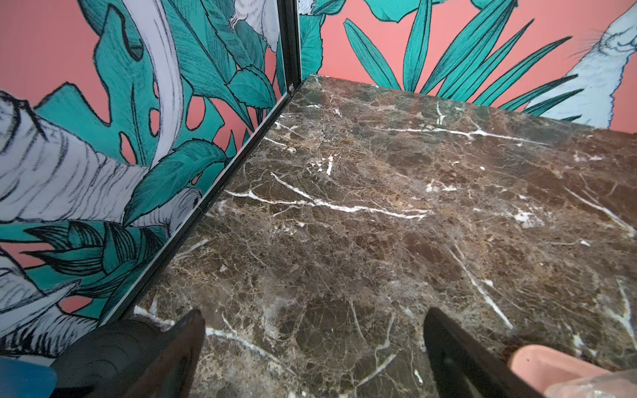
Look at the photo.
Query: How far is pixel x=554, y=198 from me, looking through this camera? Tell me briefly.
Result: From the viewpoint of this photo, pixel x=554, y=198 is 31 cm away.
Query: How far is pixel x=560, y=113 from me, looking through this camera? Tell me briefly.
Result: From the viewpoint of this photo, pixel x=560, y=113 is 41 cm away.
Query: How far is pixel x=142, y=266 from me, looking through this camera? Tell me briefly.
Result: From the viewpoint of this photo, pixel x=142, y=266 is 31 cm away.
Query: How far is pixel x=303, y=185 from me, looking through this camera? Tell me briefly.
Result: From the viewpoint of this photo, pixel x=303, y=185 is 33 cm away.
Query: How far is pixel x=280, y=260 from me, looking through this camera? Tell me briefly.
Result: From the viewpoint of this photo, pixel x=280, y=260 is 27 cm away.
